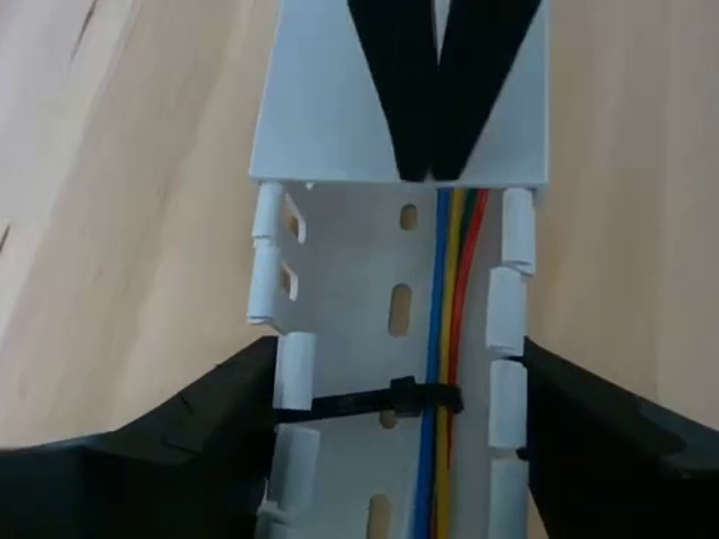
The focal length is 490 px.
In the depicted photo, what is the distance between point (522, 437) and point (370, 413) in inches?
1.66

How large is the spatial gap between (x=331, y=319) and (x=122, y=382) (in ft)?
0.197

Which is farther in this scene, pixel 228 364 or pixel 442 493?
pixel 442 493

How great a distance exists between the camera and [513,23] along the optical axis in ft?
0.229

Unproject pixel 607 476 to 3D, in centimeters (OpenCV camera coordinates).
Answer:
(3.5, 2.9, 6.8)

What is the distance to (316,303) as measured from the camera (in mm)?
118

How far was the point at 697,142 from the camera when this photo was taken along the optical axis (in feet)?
0.405

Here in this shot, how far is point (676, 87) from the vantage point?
0.128 meters

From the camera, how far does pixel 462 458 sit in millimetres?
111

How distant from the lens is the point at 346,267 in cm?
12.3

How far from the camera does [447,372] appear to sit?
116mm

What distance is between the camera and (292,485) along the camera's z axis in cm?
8.5

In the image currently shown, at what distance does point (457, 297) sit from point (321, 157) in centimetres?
5.0

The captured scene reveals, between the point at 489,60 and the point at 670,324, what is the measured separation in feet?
0.260

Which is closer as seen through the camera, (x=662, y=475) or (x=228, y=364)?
(x=662, y=475)

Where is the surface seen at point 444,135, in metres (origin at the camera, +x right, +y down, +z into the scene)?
(0.014, -0.022, 0.082)

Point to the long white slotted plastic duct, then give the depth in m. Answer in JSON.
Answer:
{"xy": [390, 300], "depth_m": 0.121}

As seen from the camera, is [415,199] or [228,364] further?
[415,199]
